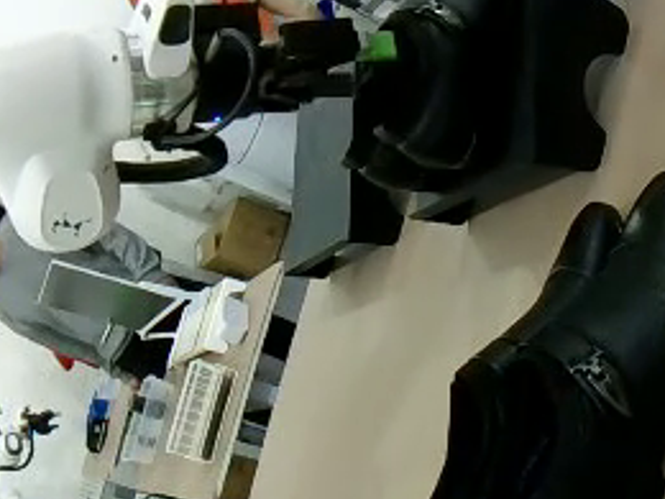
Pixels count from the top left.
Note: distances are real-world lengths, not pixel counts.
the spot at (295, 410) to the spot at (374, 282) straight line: 23 cm.
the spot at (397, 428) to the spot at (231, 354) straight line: 157 cm.
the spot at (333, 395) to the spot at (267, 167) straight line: 448 cm.
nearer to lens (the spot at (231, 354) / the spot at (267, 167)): The spot at (231, 354).
